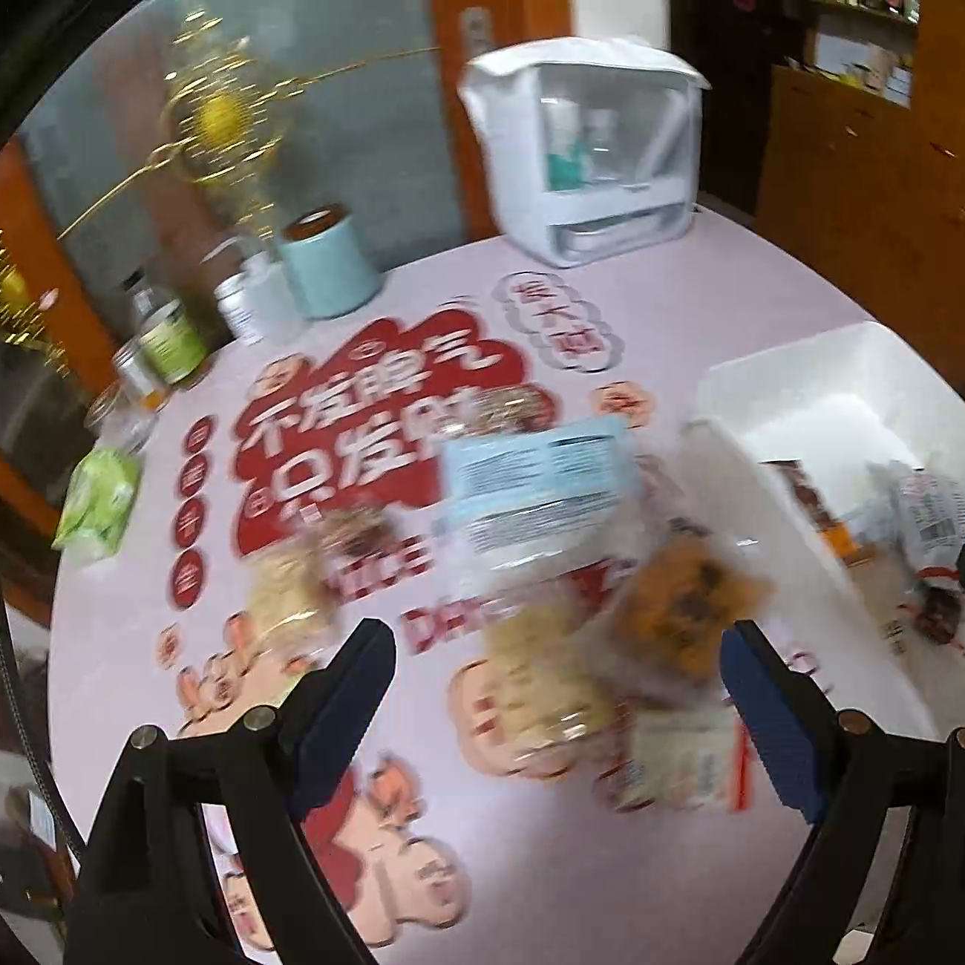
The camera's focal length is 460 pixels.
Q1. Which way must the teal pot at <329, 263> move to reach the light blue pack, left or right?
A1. Right.

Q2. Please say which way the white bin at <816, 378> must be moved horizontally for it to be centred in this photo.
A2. Left.

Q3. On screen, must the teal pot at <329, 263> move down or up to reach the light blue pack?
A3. Down.

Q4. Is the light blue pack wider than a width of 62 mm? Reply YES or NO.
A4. YES.

